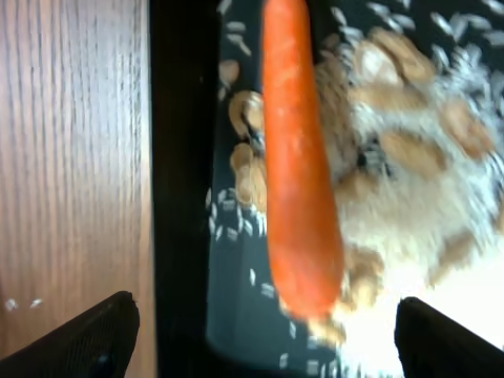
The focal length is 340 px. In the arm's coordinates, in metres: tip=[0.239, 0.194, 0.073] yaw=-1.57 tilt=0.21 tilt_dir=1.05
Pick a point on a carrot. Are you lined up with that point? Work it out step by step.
Carrot: at (302, 235)
Spot straight below the gripper: (284, 242)
Gap right in the image ≈ 0.007 m
Gap up in the image ≈ 0.004 m
Image right, in the arm's axes = (cos(yaw), sin(yaw)) = (cos(-1.57), sin(-1.57)) = (0.001, -1.000)
Image up, in the arm's axes = (-sin(yaw), cos(yaw)) = (1.000, 0.001)
Move = gap right · image right + gap up · image up = 0.007 · (0.001, -1.000) + 0.004 · (1.000, 0.001) = (0.004, -0.007) m
Target = tip + move = (0.239, 0.194) + (0.004, -0.007) = (0.243, 0.187) m
Distance to move = √(0.004² + (-0.007)²) = 0.008 m
Lined up (within 0.02 m)? 0.008 < 0.02, so yes
